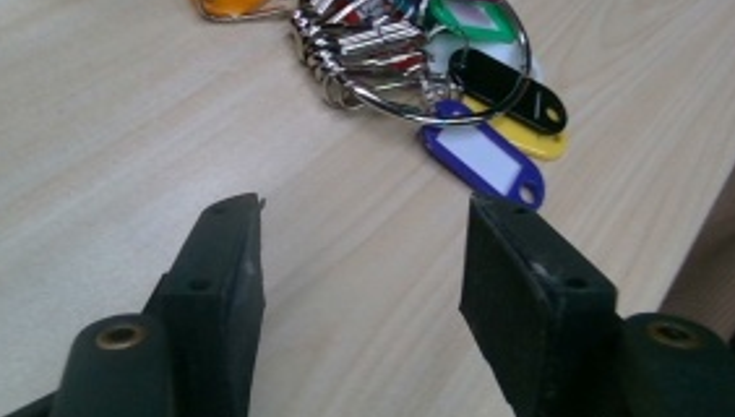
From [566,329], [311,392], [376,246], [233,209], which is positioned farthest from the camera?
[376,246]

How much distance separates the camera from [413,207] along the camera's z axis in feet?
0.573

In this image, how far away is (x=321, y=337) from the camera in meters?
0.146

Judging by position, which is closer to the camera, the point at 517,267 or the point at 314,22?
the point at 517,267

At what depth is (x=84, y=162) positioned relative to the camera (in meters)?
0.140

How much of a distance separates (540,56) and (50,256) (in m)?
0.190

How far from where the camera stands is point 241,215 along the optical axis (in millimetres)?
95

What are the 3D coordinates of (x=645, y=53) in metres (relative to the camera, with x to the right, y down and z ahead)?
(0.120, -0.068, 0.257)

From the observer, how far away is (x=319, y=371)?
5.59 inches

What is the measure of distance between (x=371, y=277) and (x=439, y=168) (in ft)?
0.154

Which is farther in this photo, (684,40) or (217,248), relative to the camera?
(684,40)

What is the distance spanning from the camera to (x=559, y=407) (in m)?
0.079

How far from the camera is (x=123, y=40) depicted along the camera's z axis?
0.160m

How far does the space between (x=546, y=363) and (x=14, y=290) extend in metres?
0.113

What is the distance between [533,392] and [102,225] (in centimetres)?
10.7

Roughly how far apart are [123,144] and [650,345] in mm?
129

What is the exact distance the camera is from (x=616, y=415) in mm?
72

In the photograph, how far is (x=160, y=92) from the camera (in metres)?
0.158

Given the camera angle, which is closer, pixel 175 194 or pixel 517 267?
pixel 517 267

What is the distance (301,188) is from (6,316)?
81 mm

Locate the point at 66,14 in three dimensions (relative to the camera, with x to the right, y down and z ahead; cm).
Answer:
(-8.8, -5.7, 15.6)

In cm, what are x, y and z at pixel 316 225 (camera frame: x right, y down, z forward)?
(-1.5, 0.5, 15.9)

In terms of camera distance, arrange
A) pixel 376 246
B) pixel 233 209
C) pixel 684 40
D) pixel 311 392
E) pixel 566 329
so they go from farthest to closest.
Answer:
pixel 684 40, pixel 376 246, pixel 311 392, pixel 233 209, pixel 566 329
